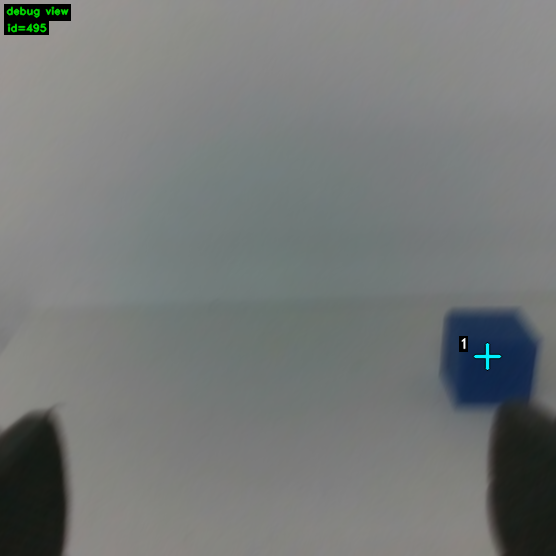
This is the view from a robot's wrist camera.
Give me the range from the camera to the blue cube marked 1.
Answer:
18.2 inches
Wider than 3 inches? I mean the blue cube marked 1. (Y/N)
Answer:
N
